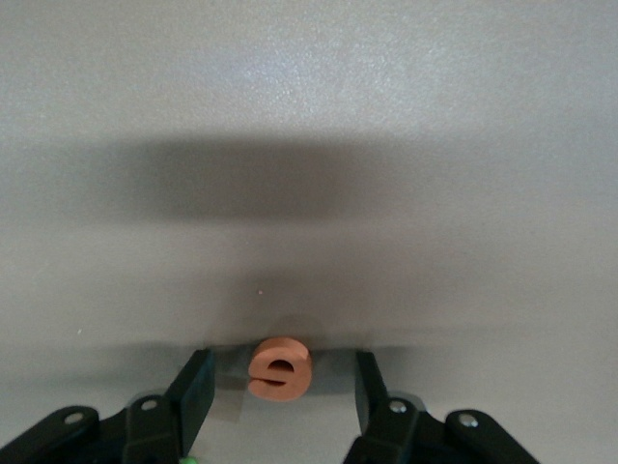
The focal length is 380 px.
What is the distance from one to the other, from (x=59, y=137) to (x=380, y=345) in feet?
0.473

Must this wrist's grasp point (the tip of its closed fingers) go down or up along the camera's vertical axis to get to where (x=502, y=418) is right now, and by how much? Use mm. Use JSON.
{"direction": "down", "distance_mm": 21}

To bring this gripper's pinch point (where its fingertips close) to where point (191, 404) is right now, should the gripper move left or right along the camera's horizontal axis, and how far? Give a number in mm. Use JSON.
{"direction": "left", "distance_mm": 31}

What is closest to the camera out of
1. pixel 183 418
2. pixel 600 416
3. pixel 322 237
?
pixel 183 418

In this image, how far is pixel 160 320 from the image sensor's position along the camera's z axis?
150mm

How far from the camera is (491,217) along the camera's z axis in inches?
5.46

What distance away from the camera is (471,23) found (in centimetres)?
12.2

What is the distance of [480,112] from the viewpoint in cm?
12.9

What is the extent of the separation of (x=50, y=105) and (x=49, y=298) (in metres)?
0.074

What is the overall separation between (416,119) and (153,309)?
0.406ft

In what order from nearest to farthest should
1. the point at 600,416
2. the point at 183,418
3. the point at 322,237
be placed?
the point at 183,418
the point at 322,237
the point at 600,416

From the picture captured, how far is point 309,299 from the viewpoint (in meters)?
0.148

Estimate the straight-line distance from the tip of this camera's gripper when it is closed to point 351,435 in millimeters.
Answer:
42

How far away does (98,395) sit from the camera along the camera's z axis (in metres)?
0.160

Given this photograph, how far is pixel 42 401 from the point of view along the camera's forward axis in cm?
16.1

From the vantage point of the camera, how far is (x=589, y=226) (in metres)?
0.139

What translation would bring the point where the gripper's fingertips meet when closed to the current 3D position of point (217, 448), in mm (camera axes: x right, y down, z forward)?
(-31, 37, 3)

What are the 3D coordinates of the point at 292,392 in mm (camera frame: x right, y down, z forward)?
(-8, 64, 150)

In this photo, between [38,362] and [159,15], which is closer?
[159,15]

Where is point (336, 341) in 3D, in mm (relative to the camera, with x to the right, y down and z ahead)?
(10, 44, 153)

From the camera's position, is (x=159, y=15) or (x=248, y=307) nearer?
(x=159, y=15)

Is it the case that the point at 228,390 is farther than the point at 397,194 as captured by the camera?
Yes

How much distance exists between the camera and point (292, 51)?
124 millimetres

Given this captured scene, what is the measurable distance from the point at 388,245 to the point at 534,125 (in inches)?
2.59

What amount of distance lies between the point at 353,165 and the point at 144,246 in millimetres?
85

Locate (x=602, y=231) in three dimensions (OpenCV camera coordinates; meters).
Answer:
(0.110, -0.001, 0.140)
